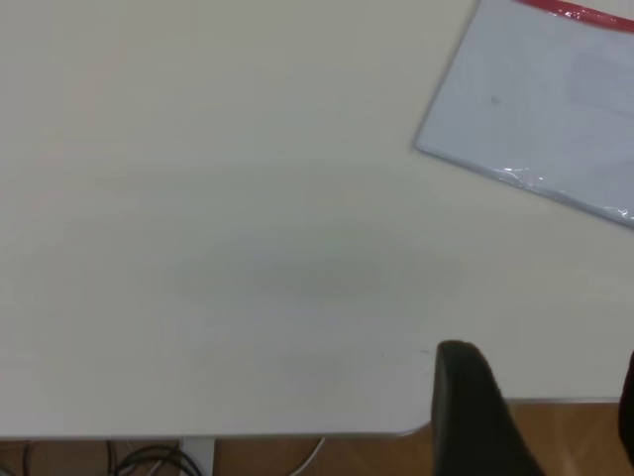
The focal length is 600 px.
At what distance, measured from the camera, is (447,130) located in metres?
0.563

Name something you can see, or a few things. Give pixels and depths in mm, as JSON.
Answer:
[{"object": "bag", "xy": [545, 98], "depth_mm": 582}]

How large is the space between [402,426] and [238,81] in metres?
0.347

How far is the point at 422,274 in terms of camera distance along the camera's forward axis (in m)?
0.500

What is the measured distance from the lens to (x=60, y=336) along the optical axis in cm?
46.1

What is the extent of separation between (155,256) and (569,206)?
357 millimetres

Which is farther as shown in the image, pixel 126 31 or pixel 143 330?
pixel 126 31

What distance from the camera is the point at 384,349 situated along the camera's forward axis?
47.0 centimetres

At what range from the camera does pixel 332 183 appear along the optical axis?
21.03 inches

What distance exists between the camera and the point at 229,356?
46.1 cm

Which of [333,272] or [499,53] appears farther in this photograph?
[499,53]

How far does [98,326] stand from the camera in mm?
466

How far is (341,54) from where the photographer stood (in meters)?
0.598

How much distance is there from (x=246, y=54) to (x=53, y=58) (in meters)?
0.181

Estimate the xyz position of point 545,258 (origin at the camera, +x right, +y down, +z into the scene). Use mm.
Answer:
(186, 11, 512)

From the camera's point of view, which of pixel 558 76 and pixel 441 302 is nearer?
pixel 441 302

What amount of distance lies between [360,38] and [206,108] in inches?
6.74

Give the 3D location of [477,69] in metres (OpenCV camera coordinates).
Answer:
(0.150, -0.171, 0.594)
